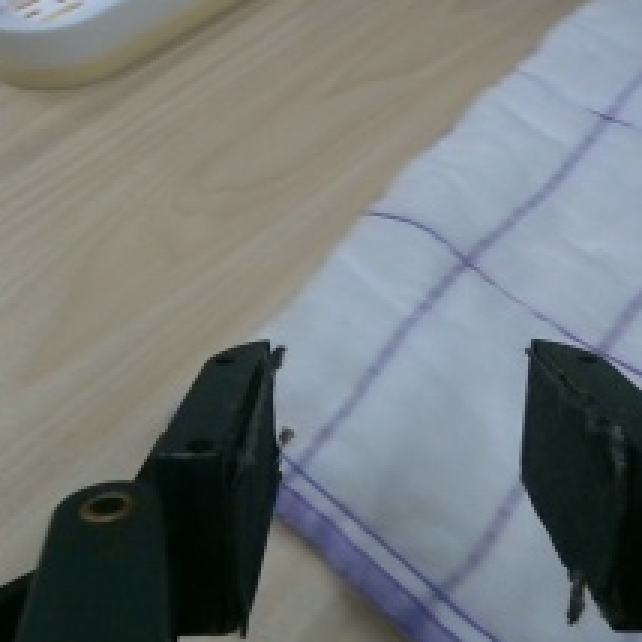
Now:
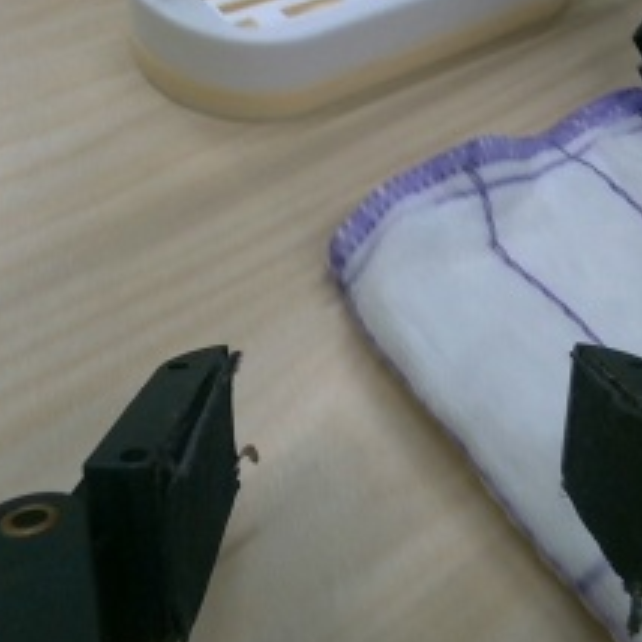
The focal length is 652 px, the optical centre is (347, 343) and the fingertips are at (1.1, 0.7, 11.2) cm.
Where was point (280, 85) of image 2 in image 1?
[84, 55]
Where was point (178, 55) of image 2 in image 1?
[12, 53]
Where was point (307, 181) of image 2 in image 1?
[118, 111]
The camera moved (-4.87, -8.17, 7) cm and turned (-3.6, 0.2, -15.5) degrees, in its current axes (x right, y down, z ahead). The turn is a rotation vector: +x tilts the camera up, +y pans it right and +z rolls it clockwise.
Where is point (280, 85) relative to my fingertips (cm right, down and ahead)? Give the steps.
Same point in image 1: (84, 55)
Lens distortion: small
Without the rotation = (84, 55) rotated by (3.6, -0.2, 15.5) degrees = (168, -59)
Parallax in y = -59 - 85 = -144 px
Pixels from centre = -59 - 343 = -402 px
Depth = (focal length * move down - pixels from centre * move ahead) / parallax = (652 * (-8.17) - (-402) * 7) / (-144) = (-5326.84 - (-2814)) / (-144) = -2512.84 / (-144) = 17.5 cm
Right of the camera = (x - centre x) * depth / focal length = (280 - 347) * 17.5 / 652 = -1.8 cm
Down from the camera = (y - centre y) * depth / focal length = (85 - 343) * 17.5 / 652 = -6.9 cm
From the fingertips = (right, down, depth) - fingertips = (-1.8, -6.9, 17.5) - (1.1, 0.7, 11.2) = (-2.9, -7.6, 6.3) cm
Between the fingers? no
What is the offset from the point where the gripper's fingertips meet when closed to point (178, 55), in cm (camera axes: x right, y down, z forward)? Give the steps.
Same point in image 1: (12, 53)
Lens distortion: small
Without the rotation = (12, 53) rotated by (3.6, -0.2, 15.5) degrees = (96, -81)
Parallax in y = -81 - 55 = -136 px
Pixels from centre = -81 - 343 = -424 px
Depth = (focal length * move down - pixels from centre * move ahead) / parallax = (652 * (-8.17) - (-424) * 7) / (-136) = (-5326.84 - (-2968)) / (-136) = -2358.84 / (-136) = 17.3 cm
Right of the camera = (x - centre x) * depth / focal length = (178 - 347) * 17.3 / 652 = -4.5 cm
Down from the camera = (y - centre y) * depth / focal length = (55 - 343) * 17.3 / 652 = -7.6 cm
From the fingertips = (right, down, depth) - fingertips = (-4.5, -7.6, 17.3) - (1.1, 0.7, 11.2) = (-5.6, -8.3, 6.1) cm
Between the fingers? no
